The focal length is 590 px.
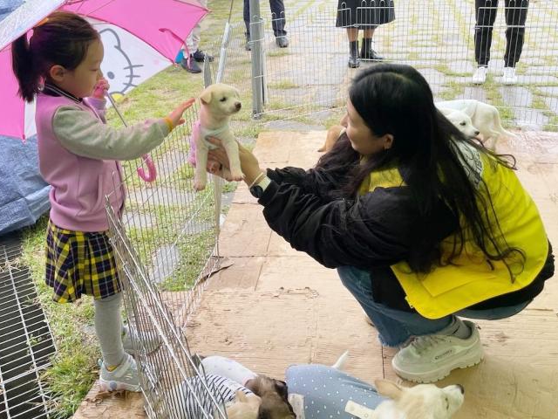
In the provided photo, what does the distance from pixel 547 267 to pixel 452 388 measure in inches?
21.1

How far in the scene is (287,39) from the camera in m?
6.76

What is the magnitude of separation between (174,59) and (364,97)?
870 millimetres

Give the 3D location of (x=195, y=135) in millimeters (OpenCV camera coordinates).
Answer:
(-255, -225, 1811)

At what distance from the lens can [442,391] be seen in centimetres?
162

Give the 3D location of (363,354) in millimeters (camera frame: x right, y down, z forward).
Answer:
(312, 539, 2209)

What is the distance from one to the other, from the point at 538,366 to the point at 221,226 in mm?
1712

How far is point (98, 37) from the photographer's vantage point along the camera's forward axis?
182 cm

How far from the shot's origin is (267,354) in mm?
2224

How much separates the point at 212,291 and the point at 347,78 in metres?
3.60

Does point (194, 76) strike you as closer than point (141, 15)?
No

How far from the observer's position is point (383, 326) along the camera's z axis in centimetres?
213

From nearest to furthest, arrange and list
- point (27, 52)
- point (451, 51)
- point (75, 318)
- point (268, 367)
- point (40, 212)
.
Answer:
point (27, 52) < point (268, 367) < point (75, 318) < point (40, 212) < point (451, 51)

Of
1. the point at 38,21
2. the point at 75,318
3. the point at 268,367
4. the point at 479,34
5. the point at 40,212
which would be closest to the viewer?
the point at 38,21

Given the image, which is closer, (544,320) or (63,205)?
(63,205)

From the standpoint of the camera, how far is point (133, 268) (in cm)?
159

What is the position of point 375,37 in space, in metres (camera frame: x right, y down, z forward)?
(1.09, -1.94, 6.75)

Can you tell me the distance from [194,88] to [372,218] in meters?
4.56

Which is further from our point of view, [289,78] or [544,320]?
[289,78]

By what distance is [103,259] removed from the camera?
1945mm

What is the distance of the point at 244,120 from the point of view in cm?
484

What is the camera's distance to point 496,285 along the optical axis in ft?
5.91

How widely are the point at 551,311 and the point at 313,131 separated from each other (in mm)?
2444
